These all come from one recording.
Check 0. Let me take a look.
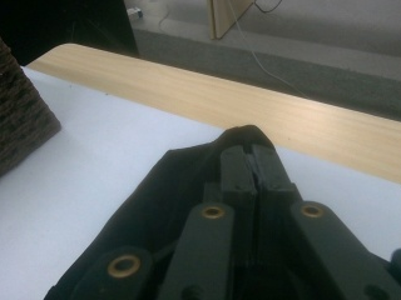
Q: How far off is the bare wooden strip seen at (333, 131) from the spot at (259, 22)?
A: 1667 mm
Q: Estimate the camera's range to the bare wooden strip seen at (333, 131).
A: 274 mm
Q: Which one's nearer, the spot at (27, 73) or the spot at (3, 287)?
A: The spot at (3, 287)
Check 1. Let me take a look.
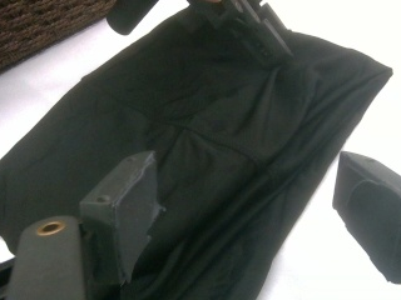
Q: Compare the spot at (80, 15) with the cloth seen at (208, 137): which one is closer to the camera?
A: The cloth seen at (208, 137)
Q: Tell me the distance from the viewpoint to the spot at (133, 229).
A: 80 mm
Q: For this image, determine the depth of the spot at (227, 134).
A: 171 mm
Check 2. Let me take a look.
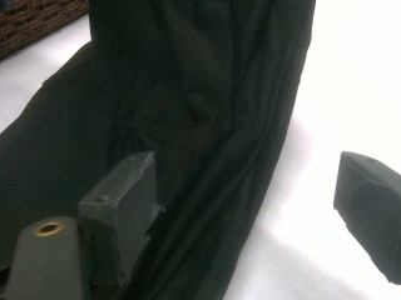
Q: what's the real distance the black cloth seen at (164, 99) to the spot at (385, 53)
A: 188 mm
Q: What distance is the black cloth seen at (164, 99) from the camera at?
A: 181 mm
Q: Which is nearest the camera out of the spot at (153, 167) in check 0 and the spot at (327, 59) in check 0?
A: The spot at (153, 167) in check 0
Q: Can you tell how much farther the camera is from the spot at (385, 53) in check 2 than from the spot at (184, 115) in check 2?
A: 41 mm
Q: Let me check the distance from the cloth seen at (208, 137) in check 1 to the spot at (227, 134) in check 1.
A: 12 mm
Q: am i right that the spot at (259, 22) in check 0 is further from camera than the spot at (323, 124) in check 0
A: Yes
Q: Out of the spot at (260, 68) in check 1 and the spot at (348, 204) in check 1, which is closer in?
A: The spot at (348, 204) in check 1
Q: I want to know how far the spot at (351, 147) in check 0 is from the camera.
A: 258 mm
